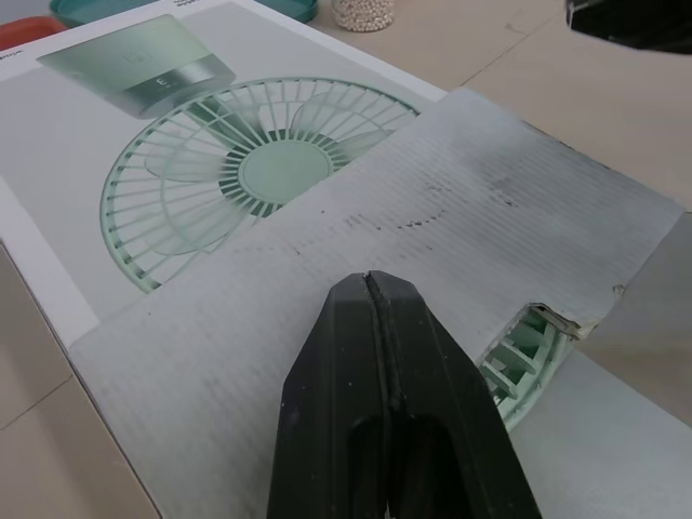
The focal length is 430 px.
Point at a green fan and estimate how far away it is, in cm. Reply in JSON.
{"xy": [528, 344], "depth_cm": 10.0}
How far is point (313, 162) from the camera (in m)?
0.136
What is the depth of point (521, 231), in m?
0.118
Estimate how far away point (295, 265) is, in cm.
11.0
